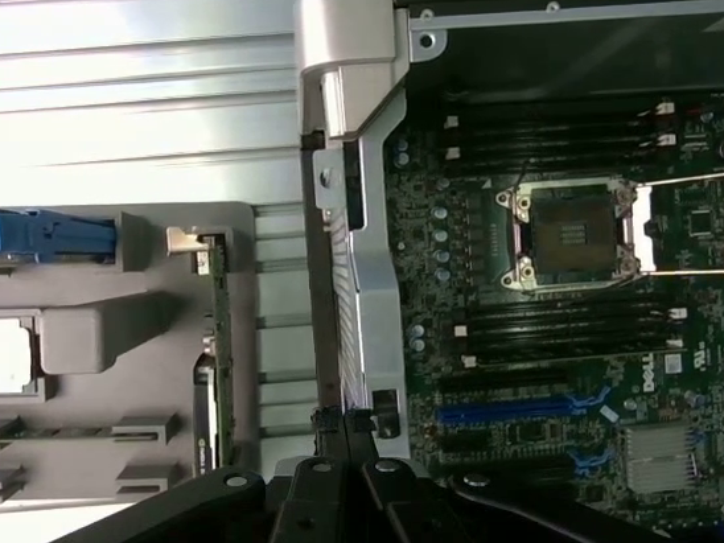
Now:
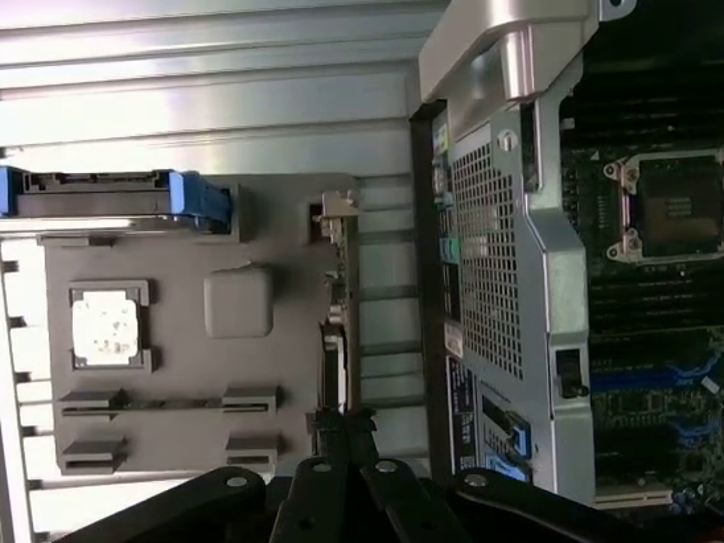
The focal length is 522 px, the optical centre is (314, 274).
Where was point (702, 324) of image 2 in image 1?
[596, 353]
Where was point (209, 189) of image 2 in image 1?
[65, 224]
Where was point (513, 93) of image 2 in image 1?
[332, 132]
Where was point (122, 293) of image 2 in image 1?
[15, 322]
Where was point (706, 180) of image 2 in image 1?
[598, 208]
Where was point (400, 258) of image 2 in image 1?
[299, 285]
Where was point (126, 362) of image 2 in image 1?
[19, 390]
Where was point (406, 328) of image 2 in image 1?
[307, 355]
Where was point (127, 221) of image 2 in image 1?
out of view
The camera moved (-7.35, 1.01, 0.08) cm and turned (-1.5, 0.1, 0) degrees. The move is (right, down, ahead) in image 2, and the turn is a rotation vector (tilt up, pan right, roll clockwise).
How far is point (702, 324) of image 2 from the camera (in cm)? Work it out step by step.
In image 1: (596, 353)
Lens distortion: small
Without the rotation = (596, 353) rotated by (1.5, -0.1, 0) degrees = (594, 339)
Shift in x = 594 - 702 = -108 px
Pixels from centre = 594 - 314 = 280 px
Depth = (focal length × move right - pixels from centre × move ahead) / shift = (522 × (-7.35) - 280 × 0.08) / (-108) = (-3836.7 - 22.4) / (-108) = -3859.1 / (-108) = 35.7 cm
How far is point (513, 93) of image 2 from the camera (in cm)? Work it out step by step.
In image 1: (332, 132)
Lens distortion: small
Without the rotation = (332, 132) rotated by (1.5, -0.1, 0) degrees = (331, 117)
Shift in x = 331 - 513 = -182 px
Pixels from centre = 331 - 314 = 17 px
Depth = (focal length × move right - pixels from centre × move ahead) / shift = (522 × (-7.35) - 17 × 0.08) / (-182) = (-3836.7 - 1.36) / (-182) = -3838.06 / (-182) = 21.1 cm
